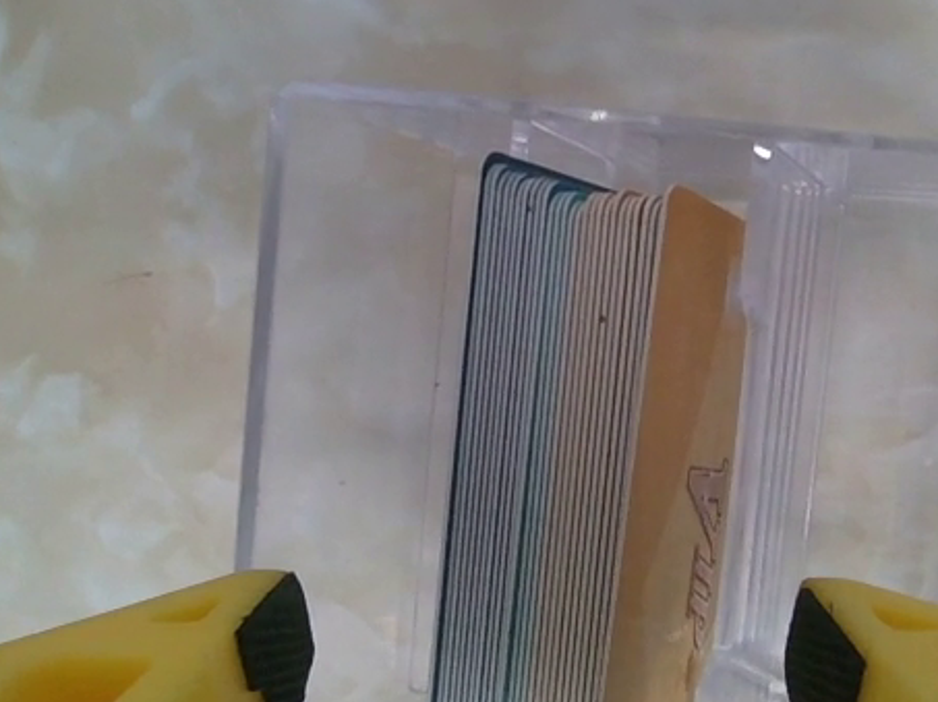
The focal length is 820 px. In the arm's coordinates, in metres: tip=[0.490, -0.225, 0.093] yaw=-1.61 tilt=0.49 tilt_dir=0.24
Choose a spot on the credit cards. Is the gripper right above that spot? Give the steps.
Credit cards: pixel (553, 498)
Where the gripper would land: (547, 613)
Gap right in the picture ≈ 0.001 m
Gap up in the picture ≈ 0.013 m
Picture right, in the arm's axes = (cos(yaw), sin(yaw)) = (cos(-1.61), sin(-1.61)) = (-0.039, -0.999)
Picture up, in the arm's axes = (-sin(yaw), cos(yaw)) = (0.999, -0.039)
Move = gap right * picture right + gap up * picture up = 0.001 * (-0.039, -0.999) + 0.013 * (0.999, -0.039) = (0.013, -0.002) m
New position = tip + move = (0.490, -0.225) + (0.013, -0.002) = (0.503, -0.227) m
Distance to move = sqrt(0.013^2 + (-0.002)^2) = 0.013 m
Lined up (within 0.02 m)? 0.013 < 0.02, so yes
